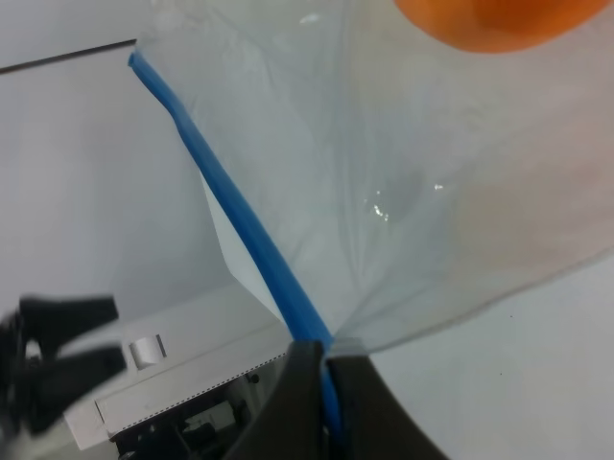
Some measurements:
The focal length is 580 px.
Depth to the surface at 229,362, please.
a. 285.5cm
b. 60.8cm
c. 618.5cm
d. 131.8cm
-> d
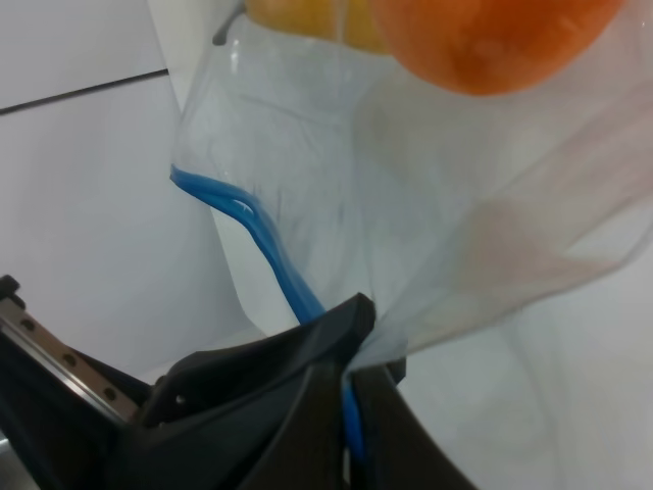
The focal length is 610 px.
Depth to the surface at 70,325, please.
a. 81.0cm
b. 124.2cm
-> a
